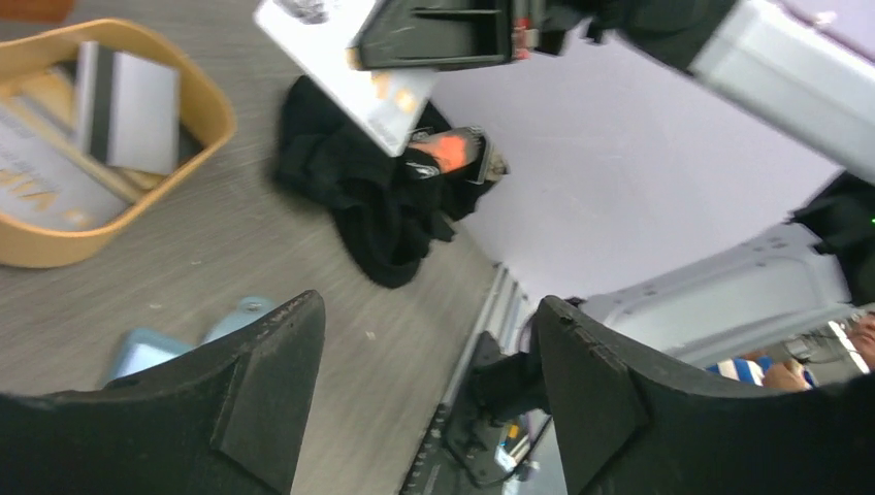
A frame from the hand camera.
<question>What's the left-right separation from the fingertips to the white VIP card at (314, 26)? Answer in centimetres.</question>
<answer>4.6 centimetres left.</answer>
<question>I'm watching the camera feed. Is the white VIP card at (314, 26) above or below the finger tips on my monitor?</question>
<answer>Above.</answer>
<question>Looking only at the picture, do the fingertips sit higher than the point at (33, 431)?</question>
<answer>Yes.</answer>
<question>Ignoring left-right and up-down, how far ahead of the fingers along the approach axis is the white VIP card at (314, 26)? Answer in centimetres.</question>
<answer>9.8 centimetres.</answer>
